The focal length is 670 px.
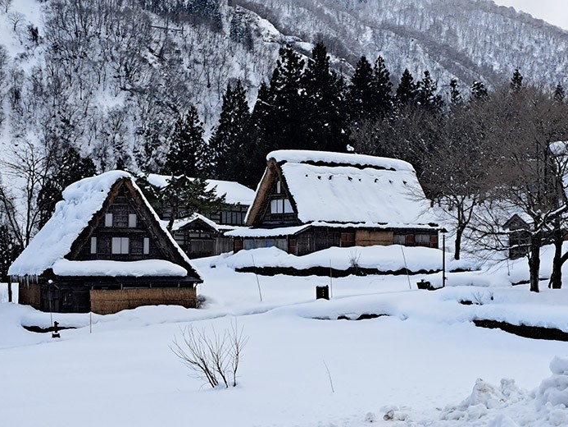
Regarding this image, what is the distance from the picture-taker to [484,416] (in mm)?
8449

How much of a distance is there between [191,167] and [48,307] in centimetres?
4208

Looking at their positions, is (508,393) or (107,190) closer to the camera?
(508,393)

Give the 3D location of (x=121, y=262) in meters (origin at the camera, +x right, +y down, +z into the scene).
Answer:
(-6.12, 1.84, 25.28)

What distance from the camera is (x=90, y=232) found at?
82.0 feet

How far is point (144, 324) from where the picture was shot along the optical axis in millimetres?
23619

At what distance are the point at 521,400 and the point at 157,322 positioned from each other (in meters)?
16.7

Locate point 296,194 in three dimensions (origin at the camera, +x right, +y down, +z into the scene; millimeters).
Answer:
(682, -1069, 37186)

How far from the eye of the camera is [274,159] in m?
38.7

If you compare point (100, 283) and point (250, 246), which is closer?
point (100, 283)

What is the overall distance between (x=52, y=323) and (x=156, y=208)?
77.5ft

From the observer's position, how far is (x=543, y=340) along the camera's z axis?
57.4 ft

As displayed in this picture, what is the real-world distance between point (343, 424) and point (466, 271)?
79.4ft

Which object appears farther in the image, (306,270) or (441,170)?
(441,170)

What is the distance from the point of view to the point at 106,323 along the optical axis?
23340 mm

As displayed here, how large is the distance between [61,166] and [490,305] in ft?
120

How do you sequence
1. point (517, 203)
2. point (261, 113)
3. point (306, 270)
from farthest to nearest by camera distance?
1. point (261, 113)
2. point (306, 270)
3. point (517, 203)

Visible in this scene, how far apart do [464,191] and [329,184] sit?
7.95 meters

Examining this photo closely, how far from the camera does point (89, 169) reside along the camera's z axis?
157ft

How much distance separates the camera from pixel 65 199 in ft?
91.3

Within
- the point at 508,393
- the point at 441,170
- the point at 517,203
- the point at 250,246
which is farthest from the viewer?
the point at 441,170

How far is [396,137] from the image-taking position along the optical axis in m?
57.2

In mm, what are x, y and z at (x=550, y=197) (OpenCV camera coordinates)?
(8813, -529, 22156)
